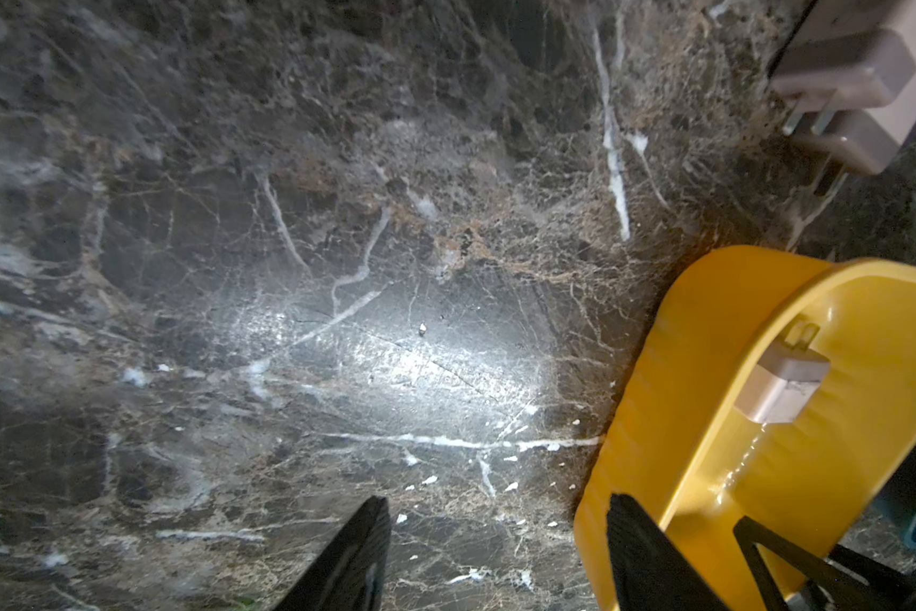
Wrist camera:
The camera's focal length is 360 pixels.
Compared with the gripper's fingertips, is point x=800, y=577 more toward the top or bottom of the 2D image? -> Bottom.
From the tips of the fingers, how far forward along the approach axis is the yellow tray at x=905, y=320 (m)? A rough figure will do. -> Approximately 0.10 meters.
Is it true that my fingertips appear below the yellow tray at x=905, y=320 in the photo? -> Yes.
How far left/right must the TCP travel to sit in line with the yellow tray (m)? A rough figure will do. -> Right by 0.21 meters.
